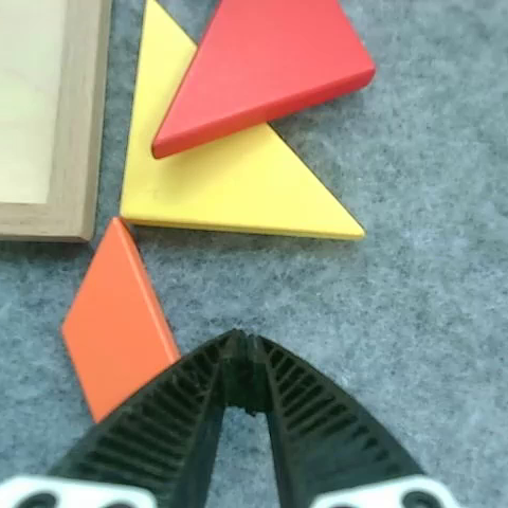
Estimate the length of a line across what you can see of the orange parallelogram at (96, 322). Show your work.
Physical size ~ 2.8 cm
Edges: (62, 337), (156, 298)
Size in the image = sqrt((156 - 62)**2 + (337 - 298)**2) = 102 px
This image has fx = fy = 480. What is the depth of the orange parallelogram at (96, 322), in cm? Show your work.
Distance from the camera = focal length * physical size / size in the image = 480 * 2.8 / 102 = 13.2 cm
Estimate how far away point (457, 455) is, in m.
0.133
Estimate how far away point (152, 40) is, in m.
0.142
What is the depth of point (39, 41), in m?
0.142
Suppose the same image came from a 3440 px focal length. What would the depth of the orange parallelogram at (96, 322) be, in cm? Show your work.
Distance from the camera = focal length * physical size / size in the image = 3440 * 2.8 / 102 = 94.4 cm
